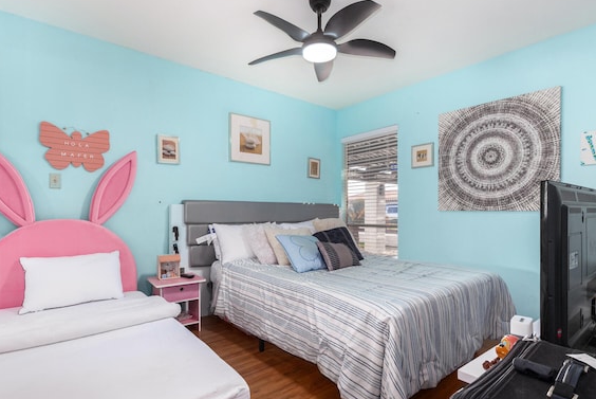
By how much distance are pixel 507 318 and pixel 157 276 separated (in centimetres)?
301

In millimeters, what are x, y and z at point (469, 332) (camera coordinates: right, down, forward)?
(1147, 891, 2050)

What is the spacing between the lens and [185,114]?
3344 millimetres

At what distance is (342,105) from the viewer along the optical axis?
15.0 ft

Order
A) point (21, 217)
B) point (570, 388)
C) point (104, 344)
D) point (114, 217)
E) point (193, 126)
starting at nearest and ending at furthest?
point (570, 388)
point (104, 344)
point (21, 217)
point (114, 217)
point (193, 126)

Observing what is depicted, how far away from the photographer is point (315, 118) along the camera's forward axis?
4533 mm

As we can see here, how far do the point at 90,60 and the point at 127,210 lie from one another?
4.40ft

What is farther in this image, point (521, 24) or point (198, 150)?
point (198, 150)

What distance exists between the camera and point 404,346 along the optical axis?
1.58 m

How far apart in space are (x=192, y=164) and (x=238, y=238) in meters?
0.95

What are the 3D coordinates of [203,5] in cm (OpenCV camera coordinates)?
(-70, -143, 239)

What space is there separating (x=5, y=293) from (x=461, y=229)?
400 cm

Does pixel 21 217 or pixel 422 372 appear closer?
pixel 422 372

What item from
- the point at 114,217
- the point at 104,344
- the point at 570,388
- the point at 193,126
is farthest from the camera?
the point at 193,126

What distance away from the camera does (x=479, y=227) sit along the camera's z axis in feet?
10.5

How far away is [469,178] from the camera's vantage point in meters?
3.29

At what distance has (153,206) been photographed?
10.2 feet

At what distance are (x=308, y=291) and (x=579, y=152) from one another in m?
2.57

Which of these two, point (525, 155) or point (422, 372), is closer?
point (422, 372)

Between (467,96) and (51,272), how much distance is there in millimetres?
4007

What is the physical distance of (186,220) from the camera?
3.18 meters

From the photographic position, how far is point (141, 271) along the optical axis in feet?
9.83

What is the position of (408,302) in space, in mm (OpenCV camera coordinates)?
(617, 574, 1724)
